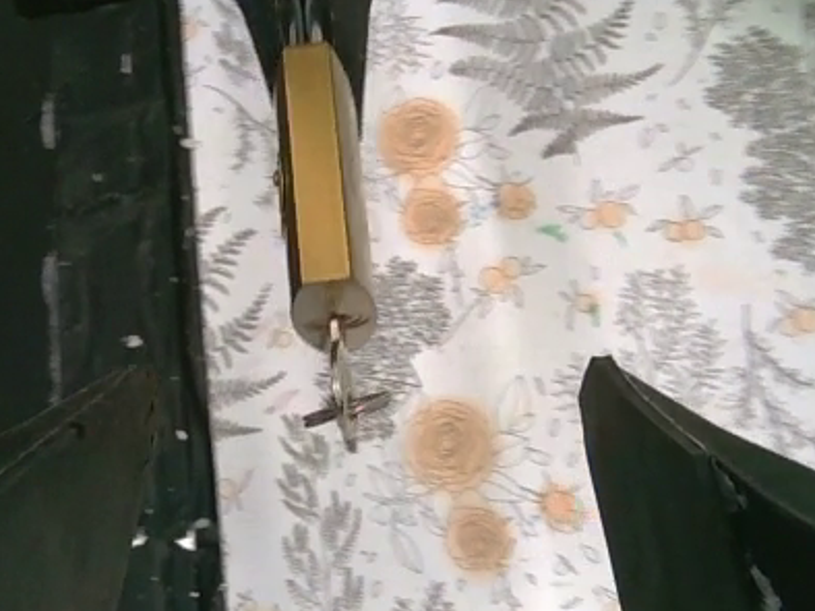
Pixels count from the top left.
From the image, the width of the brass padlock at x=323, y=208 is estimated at 14 mm.
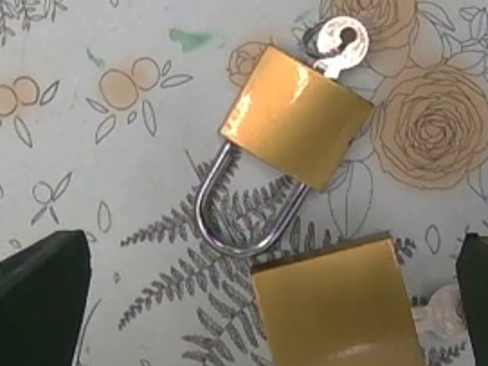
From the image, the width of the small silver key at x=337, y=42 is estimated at 17 mm.
